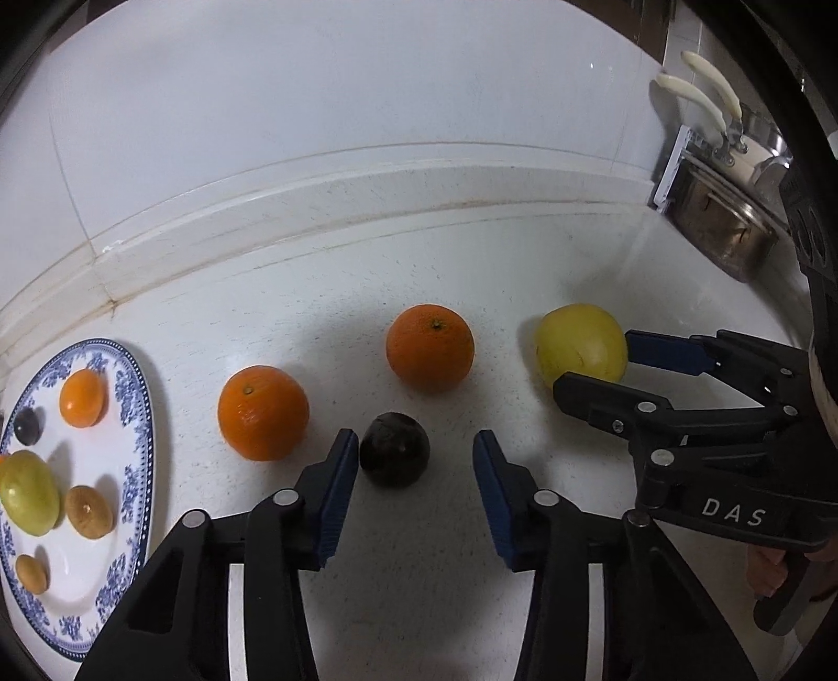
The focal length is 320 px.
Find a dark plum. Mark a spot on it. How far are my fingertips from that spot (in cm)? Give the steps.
Where the fingertips would meet: at (414, 439), depth ≈ 13.1 cm
Dark plum: at (394, 445), depth ≈ 11.4 cm
Ahead = object depth - fingertip depth = 11.4 - 13.1 = -1.7 cm
Right of the fingertips ≈ -0.7 cm
Down from the fingertips ≈ -0.2 cm
Total distance = √(ahead² + right² + down²) = √((-1.7)² + (-0.7)² + (-0.2)²) = 1.8 cm
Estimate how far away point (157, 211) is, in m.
0.17
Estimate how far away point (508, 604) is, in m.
0.10
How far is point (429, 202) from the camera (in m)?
0.27
